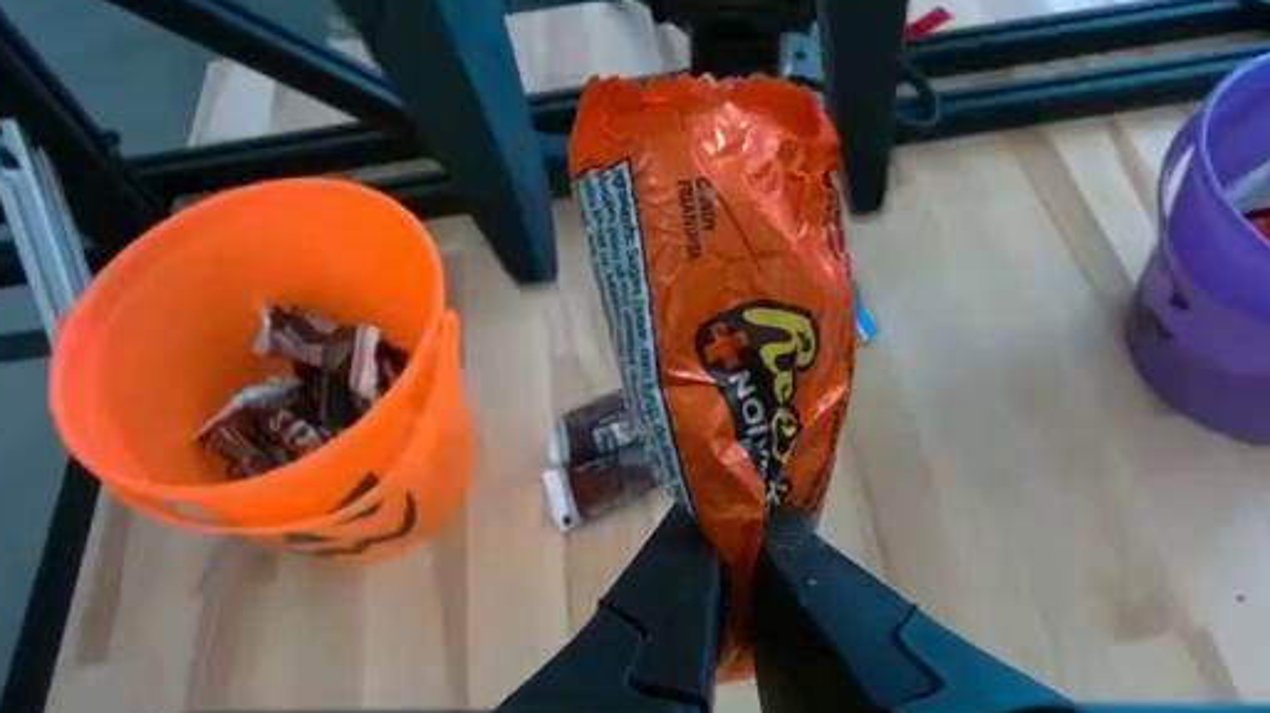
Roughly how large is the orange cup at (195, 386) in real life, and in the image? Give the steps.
True span ≈ 14.3 cm
Edges: (53, 407), (457, 349)
Span in pixels = √((457 − 53)² + (407 − 349)²) = 408 px
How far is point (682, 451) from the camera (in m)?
0.094
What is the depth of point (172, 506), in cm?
27.1
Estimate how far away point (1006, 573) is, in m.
0.346
